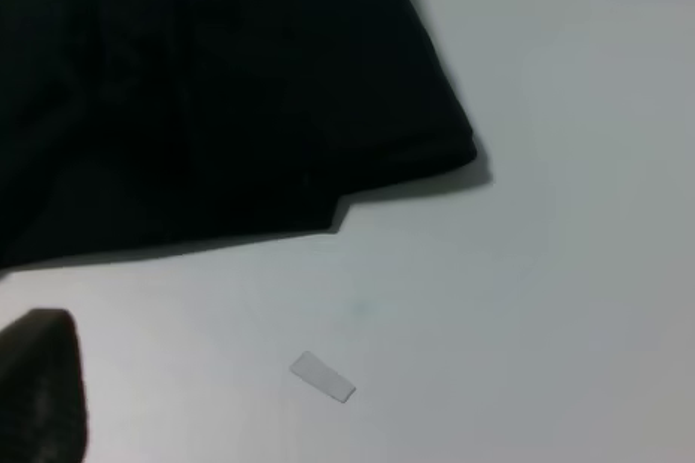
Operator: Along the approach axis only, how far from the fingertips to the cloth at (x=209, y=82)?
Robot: 0.343 meters
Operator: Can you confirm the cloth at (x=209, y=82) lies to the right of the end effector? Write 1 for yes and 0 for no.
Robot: 0
